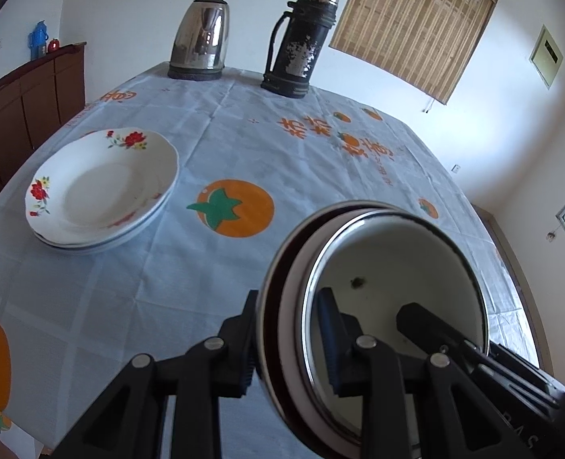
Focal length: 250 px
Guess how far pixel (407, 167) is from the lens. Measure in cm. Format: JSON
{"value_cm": 51.4}

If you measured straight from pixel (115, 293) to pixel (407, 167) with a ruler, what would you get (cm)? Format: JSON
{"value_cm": 59.2}

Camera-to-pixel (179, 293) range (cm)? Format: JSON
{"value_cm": 18.7}

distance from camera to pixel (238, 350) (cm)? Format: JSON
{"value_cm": 7.3}

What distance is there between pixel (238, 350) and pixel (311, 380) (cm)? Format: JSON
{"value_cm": 2.6}

